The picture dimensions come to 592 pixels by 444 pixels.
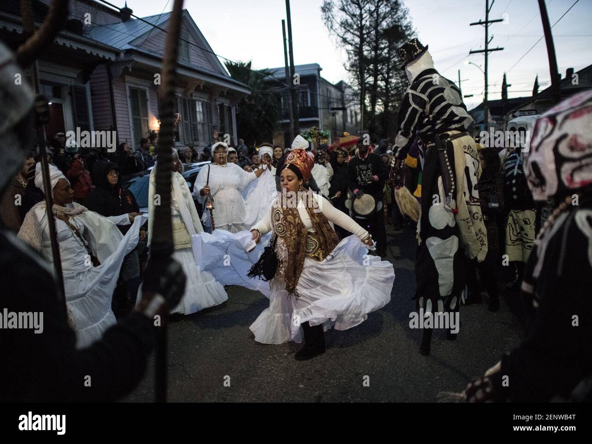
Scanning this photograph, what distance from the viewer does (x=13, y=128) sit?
1144 mm

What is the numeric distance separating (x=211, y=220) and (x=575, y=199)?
694cm

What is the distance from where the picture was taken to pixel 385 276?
4.45m

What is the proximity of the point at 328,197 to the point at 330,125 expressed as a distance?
50.0 m

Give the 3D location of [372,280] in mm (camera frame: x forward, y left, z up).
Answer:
(4400, -779, -601)

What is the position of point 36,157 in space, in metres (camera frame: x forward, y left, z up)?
(6.54, 3.94, 0.98)

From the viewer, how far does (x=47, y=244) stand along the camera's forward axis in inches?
159

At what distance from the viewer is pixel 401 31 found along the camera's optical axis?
79.0ft

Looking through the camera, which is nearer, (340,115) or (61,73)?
(61,73)

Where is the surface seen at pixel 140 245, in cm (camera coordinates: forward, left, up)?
(633, 228, -34)

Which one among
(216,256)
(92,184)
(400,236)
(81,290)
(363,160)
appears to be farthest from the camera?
(400,236)

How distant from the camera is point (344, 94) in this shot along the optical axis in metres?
63.7

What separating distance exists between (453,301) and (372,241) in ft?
3.17

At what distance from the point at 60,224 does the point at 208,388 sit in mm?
2155

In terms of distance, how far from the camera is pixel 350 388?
364 cm

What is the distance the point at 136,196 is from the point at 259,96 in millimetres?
25603

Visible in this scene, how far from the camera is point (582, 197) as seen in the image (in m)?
1.32

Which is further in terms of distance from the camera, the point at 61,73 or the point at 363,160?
the point at 61,73

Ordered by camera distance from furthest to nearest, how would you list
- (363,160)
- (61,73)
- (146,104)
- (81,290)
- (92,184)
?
(146,104), (61,73), (363,160), (92,184), (81,290)

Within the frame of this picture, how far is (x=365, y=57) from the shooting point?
1103 inches

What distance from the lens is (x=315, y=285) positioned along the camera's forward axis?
4.32m

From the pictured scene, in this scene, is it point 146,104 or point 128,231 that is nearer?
point 128,231
